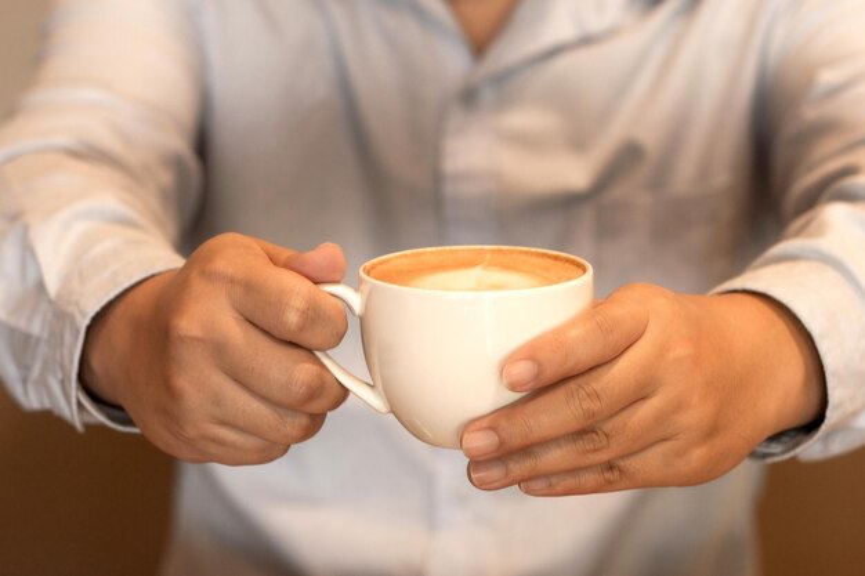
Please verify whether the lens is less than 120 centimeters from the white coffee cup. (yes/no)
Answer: yes
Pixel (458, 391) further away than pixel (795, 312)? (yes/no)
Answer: no
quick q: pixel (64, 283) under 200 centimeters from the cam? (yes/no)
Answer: yes
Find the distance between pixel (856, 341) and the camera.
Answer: 69.0 centimeters
